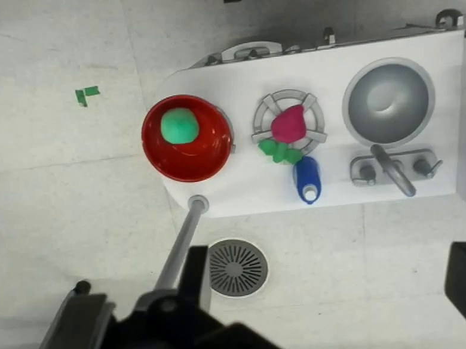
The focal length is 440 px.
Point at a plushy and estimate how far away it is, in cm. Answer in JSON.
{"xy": [180, 126], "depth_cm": 74.7}
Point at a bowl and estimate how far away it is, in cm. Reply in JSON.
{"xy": [204, 151], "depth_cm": 81.3}
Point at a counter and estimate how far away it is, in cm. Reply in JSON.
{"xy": [246, 192], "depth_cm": 86.8}
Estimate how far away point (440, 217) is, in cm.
133.7
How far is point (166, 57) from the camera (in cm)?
121.4
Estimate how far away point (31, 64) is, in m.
1.24
